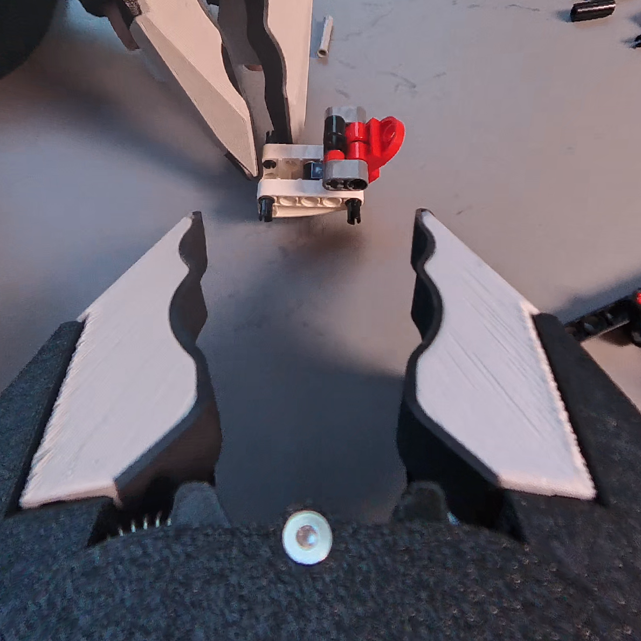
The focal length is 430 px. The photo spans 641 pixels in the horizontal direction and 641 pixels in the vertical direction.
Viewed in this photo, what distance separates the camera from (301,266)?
0.17 meters

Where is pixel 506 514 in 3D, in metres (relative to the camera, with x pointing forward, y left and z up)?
(0.067, -0.026, -0.026)

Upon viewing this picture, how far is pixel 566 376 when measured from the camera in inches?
3.20

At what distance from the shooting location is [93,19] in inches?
9.02

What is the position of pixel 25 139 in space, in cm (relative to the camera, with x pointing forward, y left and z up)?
(21.2, 15.5, 9.6)

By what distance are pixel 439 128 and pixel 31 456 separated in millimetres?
183

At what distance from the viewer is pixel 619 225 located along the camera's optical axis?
6.37 inches

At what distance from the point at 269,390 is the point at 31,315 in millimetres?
111

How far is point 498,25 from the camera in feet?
0.62

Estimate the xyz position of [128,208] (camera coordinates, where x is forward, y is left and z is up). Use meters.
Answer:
(0.193, 0.090, 0.053)

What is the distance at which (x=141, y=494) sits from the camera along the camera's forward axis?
67 millimetres

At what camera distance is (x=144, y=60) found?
21.5 cm

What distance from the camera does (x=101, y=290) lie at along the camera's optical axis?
0.18 metres

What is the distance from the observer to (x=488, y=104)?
0.18 m
